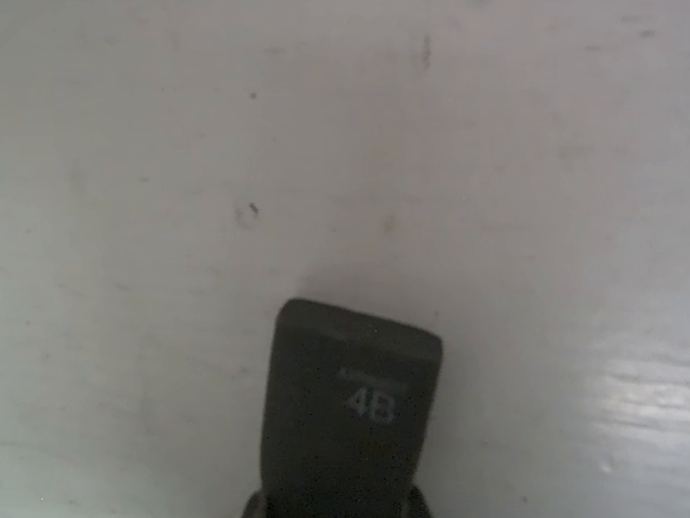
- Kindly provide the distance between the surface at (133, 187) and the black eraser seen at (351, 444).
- About 4.8 centimetres, straight-line.
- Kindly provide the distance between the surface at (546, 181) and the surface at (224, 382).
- About 5.8 centimetres, straight-line.
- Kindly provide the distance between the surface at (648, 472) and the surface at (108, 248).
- About 8.8 centimetres, straight-line.
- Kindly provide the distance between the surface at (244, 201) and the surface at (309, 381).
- About 2.6 centimetres, straight-line.
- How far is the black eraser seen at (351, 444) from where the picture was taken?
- Roughly 8.4 centimetres from the viewpoint.
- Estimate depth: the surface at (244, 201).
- 8.3 centimetres, roughly.
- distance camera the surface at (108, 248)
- Approximately 8.9 centimetres.
